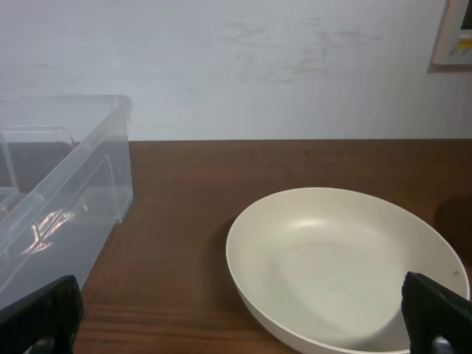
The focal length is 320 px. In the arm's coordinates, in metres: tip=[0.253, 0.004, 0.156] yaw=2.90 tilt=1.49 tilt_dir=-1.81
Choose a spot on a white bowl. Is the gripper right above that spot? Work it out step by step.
White bowl: pixel (325, 245)
Spot straight below the gripper: below the image
Gap right in the image ≈ 0.099 m
Gap up in the image ≈ 0.210 m
Image right, in the arm's axes = (cos(yaw), sin(yaw)) = (cos(2.90), sin(2.90)) = (-0.971, 0.239)
Image up, in the arm's axes = (-sin(yaw), cos(yaw)) = (-0.239, -0.971)
Move = gap right × image right + gap up × image up = 0.099 × (-0.971, 0.239) + 0.210 × (-0.239, -0.971) = (-0.146, -0.180) m
New position = tip + move = (0.253, 0.004) + (-0.146, -0.180) = (0.107, -0.176) m
Distance to move = √((-0.146)² + (-0.180)²) = 0.232 m
Lined up (within 0.02 m)? 0.232 ≥ 0.02, so no
